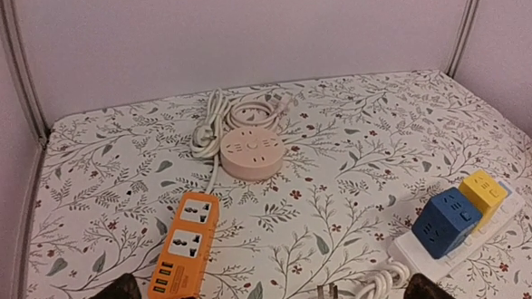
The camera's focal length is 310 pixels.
Suppose the picture is rotated 270 degrees clockwise. Is the blue cube at (449, 218) then in the top or bottom half?
Answer:
Top.
For a viewer looking at a mirror reflection of this photo, which item sits on the right-hand side, the orange power strip or the blue cube at (449, 218)?
Answer:
The orange power strip.
To set a cup down right next to the yellow cube at (478, 187), which side of the image should it go on, left or right?
Answer:
Right.
If you were aiming the camera, would you swing it right or left to put the orange power strip dead centre?
Answer:
Left.
To move the yellow cube at (478, 187) toward the frame edge it is already nearest, should the wrist yaw left or right?
Answer:
Left.
